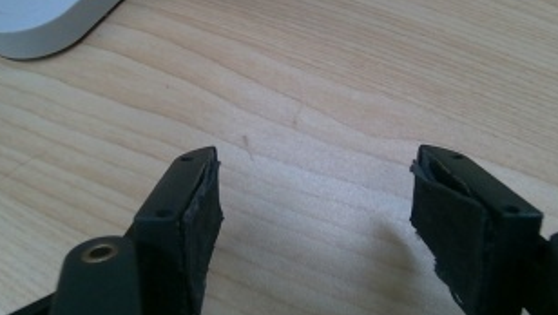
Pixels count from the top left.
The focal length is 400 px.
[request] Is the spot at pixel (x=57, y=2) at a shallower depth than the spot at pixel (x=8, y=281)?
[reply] No
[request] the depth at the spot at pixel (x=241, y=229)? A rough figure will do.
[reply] Around 12 centimetres
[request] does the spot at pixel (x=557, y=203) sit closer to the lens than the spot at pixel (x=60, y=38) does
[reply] Yes
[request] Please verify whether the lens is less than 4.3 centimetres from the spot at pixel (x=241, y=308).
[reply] No
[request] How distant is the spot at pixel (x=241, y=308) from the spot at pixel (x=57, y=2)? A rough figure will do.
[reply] Around 13 centimetres
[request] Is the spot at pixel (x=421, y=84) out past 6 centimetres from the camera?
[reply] Yes
